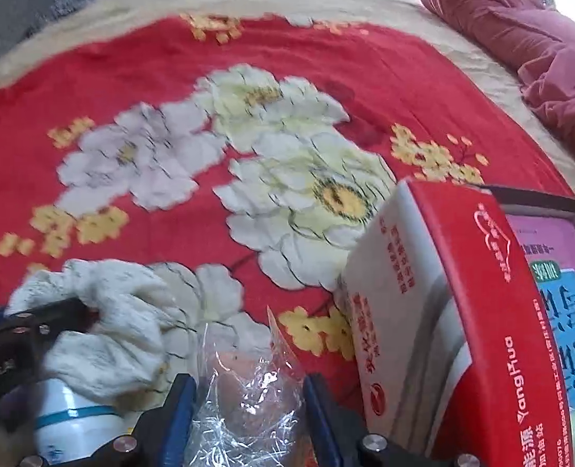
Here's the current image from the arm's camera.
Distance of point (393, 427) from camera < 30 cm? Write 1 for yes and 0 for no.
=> 1
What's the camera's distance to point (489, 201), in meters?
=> Close to 0.139 m.
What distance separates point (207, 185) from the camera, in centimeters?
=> Maybe 23.4 cm.
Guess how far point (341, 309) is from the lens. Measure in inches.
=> The depth is 7.2 in.
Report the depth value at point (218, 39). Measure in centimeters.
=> Looks like 40.2 cm.
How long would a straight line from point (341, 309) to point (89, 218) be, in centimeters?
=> Close to 19.3 cm.
